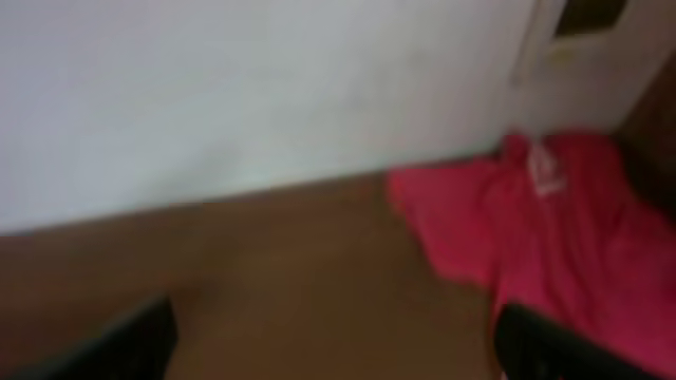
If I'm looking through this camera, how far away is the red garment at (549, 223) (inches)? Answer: Roughly 17.8 inches from the viewpoint.
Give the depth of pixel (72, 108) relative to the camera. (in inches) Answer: 15.5 inches, roughly.
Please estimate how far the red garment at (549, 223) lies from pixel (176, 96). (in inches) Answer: I get 19.7 inches.
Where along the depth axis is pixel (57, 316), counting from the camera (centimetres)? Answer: I'd estimate 42.5 centimetres.
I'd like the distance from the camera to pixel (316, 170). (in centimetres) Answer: It's about 54.9 centimetres away.
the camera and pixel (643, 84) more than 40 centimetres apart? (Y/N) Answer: Y
